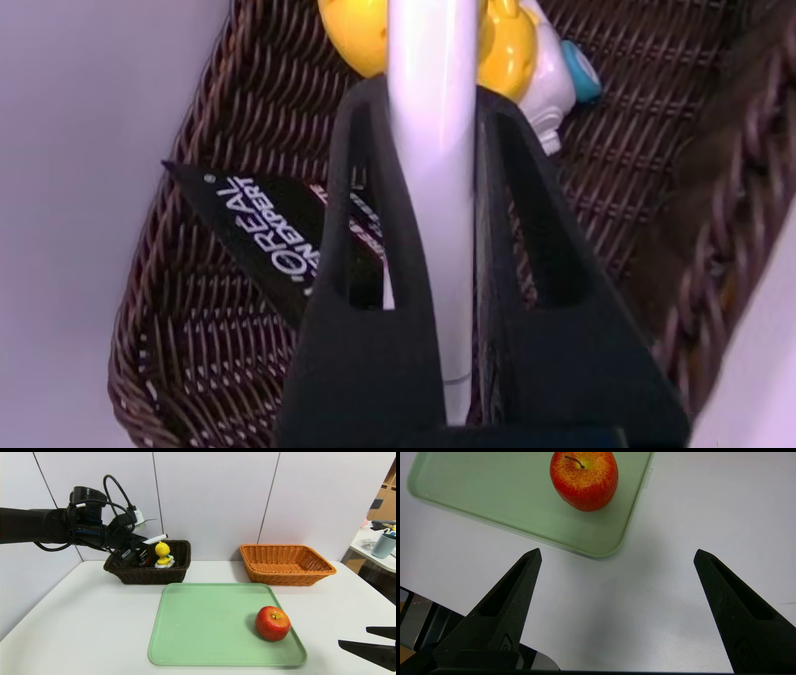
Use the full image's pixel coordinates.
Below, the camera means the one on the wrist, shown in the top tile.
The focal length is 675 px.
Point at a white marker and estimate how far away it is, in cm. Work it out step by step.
Position in the image: (430, 6)
Opposite edges: (387, 84), (475, 85)
Size in the image = √((475 - 387)² + (85 - 84)²) = 88 px
Physical size ≈ 1.9 cm
Depth = focal length × physical size / size in the image = 675 × 1.9 / 88 = 14.6 cm
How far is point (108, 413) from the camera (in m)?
0.312
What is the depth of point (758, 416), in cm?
23.2
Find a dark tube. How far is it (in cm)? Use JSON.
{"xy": [259, 232], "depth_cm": 19.9}
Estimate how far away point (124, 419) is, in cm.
25.4
